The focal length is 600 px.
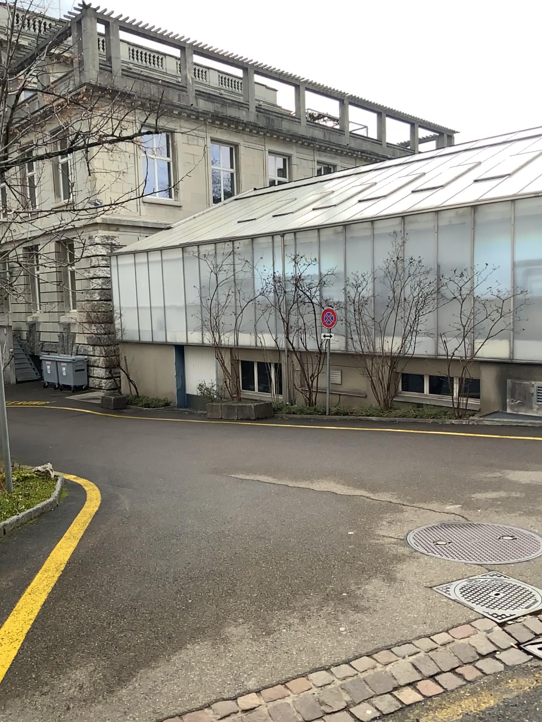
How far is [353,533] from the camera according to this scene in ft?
14.7

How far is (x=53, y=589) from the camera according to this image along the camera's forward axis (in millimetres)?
3609

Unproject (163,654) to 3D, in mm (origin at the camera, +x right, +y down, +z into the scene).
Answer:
(-497, 1411, 2811)

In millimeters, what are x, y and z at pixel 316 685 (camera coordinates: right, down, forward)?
(197, 1412, 2549)

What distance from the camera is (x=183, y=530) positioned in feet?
15.4

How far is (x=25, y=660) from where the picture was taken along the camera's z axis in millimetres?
2812

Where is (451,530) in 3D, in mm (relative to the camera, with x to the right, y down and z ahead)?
(1350, 1316, 4457)

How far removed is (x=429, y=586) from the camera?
3.48 m

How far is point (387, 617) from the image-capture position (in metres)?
3.12

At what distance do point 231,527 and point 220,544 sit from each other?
1.31ft

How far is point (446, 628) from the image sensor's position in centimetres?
300

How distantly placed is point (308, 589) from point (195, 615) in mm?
687

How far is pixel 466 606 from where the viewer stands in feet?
10.5

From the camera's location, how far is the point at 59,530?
15.5ft
